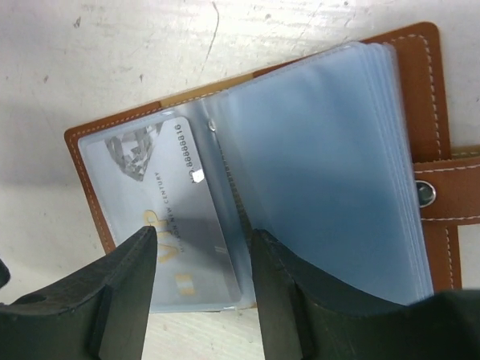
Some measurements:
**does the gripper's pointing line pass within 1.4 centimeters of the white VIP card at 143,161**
no

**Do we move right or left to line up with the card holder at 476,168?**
right

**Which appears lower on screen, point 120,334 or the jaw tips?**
point 120,334

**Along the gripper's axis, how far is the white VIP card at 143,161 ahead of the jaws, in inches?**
1.0 inches

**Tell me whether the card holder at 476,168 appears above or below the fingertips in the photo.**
above

